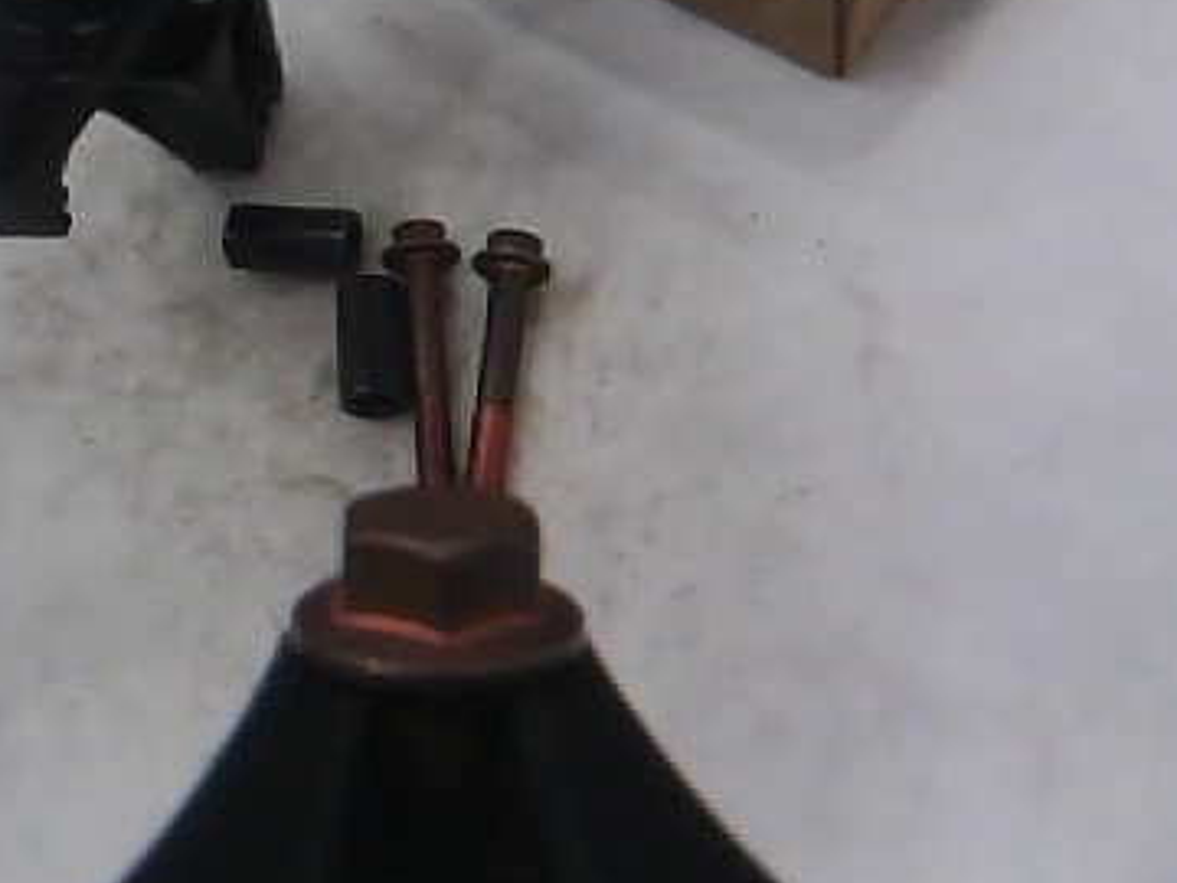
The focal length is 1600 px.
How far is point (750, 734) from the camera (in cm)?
35.7
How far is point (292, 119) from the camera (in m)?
0.459
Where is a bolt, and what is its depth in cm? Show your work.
Pixel: (511, 263)
Edge pixels: (508, 472), (512, 230)
Apparent size = √((512 − 508)² + (472 − 230)²) = 242 px
Physical size ≈ 6.2 cm
Distance = focal length × physical size ÷ apparent size = 1600 × 6.2 ÷ 242 = 41.0 cm
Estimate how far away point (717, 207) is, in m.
0.421
